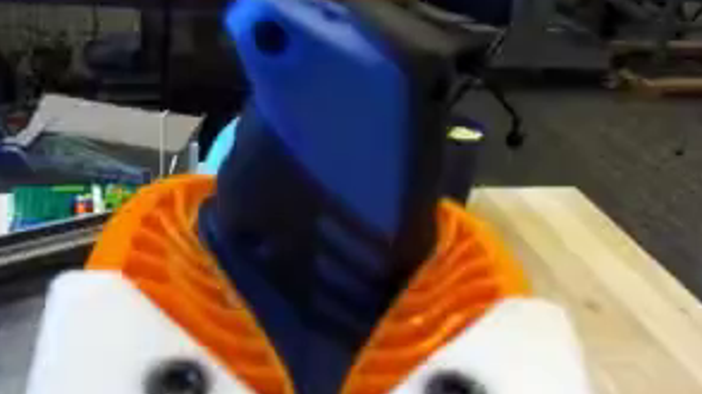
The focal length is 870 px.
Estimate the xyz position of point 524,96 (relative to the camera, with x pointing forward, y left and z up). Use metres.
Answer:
(4.095, -0.800, 0.470)

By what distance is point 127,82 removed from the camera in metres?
2.72

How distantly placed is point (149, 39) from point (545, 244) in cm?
211.5

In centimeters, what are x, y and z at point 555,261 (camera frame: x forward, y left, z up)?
(94.2, -21.5, -6.7)

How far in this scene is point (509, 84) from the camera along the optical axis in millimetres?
4241

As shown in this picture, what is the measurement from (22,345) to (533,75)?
14.099 ft

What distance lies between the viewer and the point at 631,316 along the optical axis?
2.843 ft

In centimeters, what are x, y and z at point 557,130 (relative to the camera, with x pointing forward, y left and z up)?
(378.1, -87.9, 29.0)

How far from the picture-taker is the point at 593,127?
386.6 centimetres

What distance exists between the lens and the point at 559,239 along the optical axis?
0.98 meters

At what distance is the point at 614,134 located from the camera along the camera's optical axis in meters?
3.81

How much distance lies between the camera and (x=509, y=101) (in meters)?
4.04

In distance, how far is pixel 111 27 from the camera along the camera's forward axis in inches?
122.25

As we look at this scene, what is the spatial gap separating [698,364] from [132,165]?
0.72 m

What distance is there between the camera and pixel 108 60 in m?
2.84
